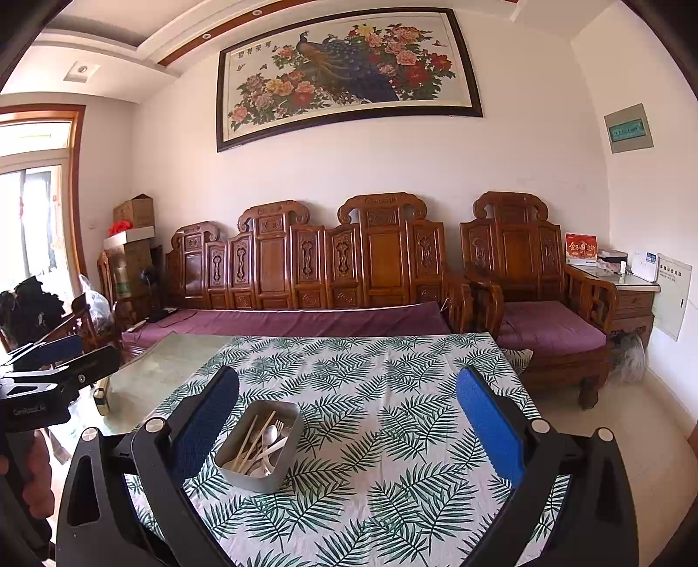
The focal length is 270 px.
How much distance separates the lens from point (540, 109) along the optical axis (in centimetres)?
111.6

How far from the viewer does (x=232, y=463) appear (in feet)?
1.30

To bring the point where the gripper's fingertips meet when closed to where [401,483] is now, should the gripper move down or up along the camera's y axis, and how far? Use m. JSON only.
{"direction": "down", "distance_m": 0.286}

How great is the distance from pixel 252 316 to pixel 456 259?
4.144 feet

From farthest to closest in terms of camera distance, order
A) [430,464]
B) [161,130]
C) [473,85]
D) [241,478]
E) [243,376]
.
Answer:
[161,130]
[473,85]
[243,376]
[430,464]
[241,478]

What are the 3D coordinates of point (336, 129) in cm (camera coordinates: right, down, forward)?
(-6.8, -103.1, 145.7)

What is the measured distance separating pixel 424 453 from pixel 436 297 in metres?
1.15

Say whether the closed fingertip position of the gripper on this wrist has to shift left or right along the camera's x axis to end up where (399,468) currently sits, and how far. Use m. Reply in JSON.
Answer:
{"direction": "right", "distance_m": 0.092}

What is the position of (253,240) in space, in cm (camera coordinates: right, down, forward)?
(-62.7, -35.8, 169.9)

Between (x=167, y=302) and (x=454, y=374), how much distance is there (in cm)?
217.1

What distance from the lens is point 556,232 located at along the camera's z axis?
50.05 inches

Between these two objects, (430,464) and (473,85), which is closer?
(430,464)

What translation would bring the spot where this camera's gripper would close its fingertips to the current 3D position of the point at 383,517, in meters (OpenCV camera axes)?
(0.055, 0.307, 0.178)

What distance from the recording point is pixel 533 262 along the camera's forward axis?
1.33 m

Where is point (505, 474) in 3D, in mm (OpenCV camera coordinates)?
(52, 59, 62)

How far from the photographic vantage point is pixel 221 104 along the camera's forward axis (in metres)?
1.49

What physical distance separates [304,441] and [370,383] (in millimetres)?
247

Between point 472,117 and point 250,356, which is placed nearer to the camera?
point 250,356

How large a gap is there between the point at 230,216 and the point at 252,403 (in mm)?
1580

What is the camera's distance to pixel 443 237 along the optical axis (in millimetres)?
1452

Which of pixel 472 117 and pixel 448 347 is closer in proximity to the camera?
pixel 448 347

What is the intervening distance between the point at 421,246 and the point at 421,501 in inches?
52.84

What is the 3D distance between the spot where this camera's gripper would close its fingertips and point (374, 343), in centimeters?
77.8

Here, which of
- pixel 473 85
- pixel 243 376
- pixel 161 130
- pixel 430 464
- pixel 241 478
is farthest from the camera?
pixel 161 130

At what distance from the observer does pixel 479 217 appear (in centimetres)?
140.5

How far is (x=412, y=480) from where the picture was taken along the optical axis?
372mm

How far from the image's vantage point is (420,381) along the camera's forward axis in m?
0.66
